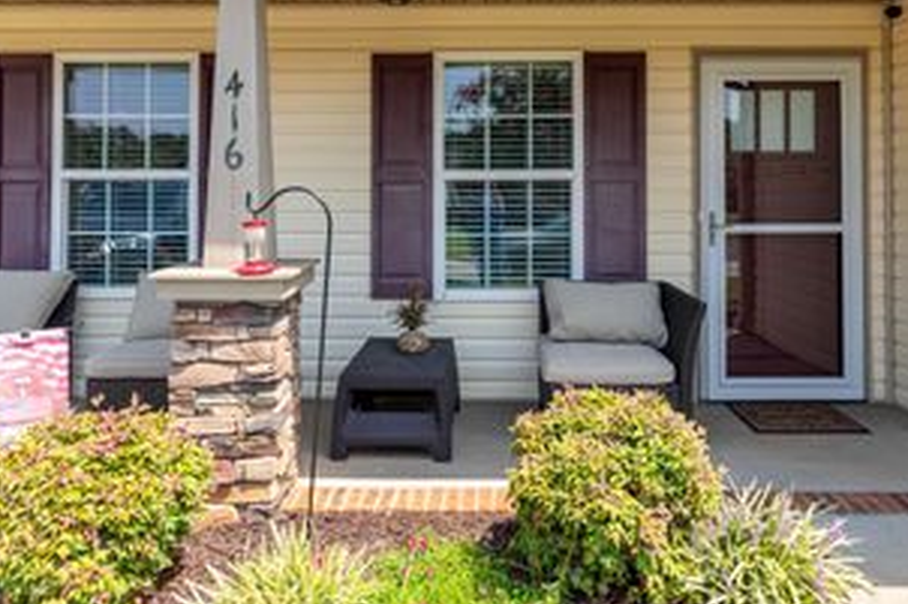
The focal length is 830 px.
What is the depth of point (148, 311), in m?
4.766
